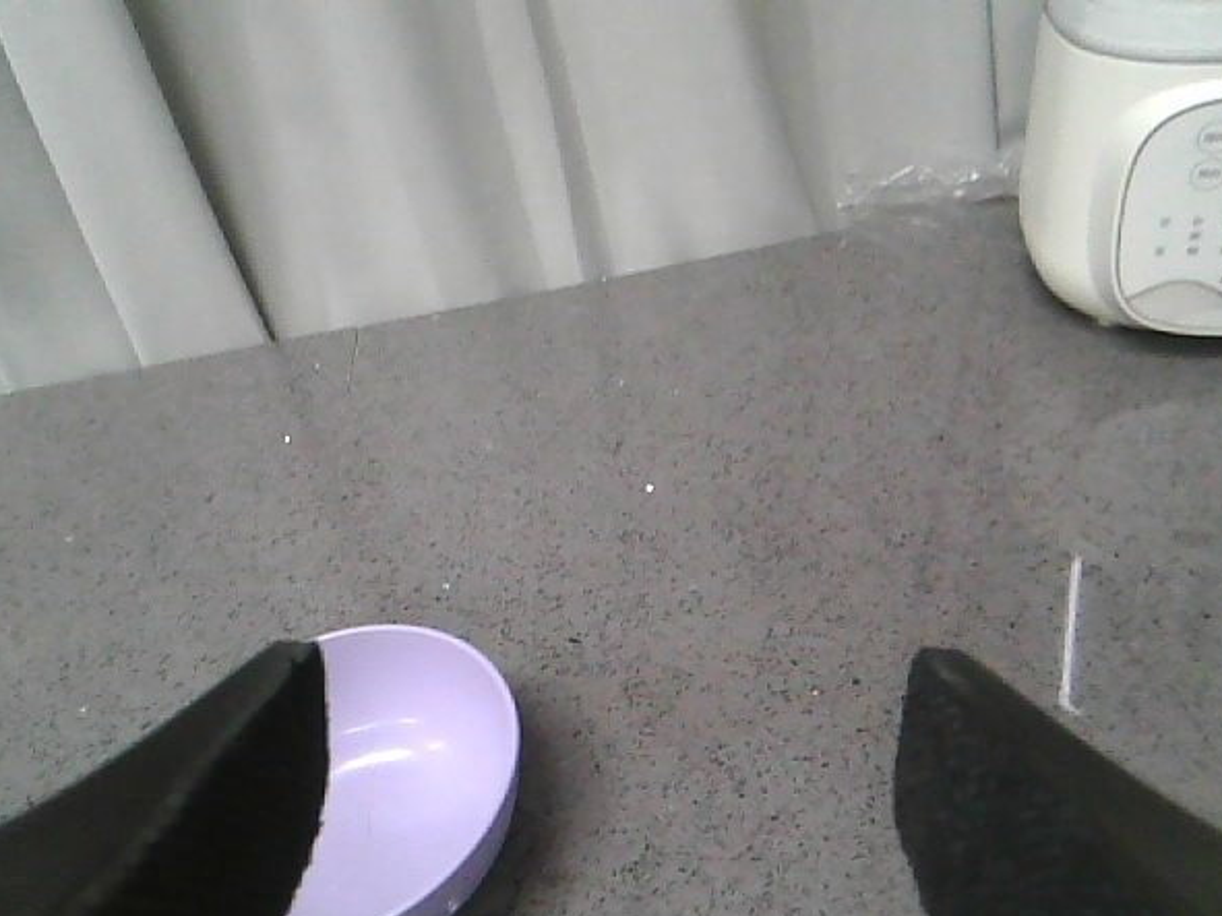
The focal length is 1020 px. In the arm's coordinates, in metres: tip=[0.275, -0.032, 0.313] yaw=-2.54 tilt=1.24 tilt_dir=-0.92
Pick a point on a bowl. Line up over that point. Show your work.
Bowl: pixel (406, 786)
Spot straight below the gripper: below the picture
Gap right in the picture: about -0.113 m
Gap up in the picture: about 0.155 m
Picture right, in the arm's axes = (cos(yaw), sin(yaw)) = (cos(-2.54), sin(-2.54)) = (-0.824, -0.566)
Picture up, in the arm's axes = (-sin(yaw), cos(yaw)) = (0.566, -0.824)
Move = gap right * picture right + gap up * picture up = -0.113 * (-0.824, -0.566) + 0.155 * (0.566, -0.824) = (0.181, -0.064) m
Target = tip + move = (0.275, -0.032) + (0.181, -0.064) = (0.456, -0.096) m
Distance to move = sqrt(0.181^2 + (-0.064)^2) = 0.192 m
Lined up to begin with (within 0.02 m)? 0.192 >= 0.02, so no
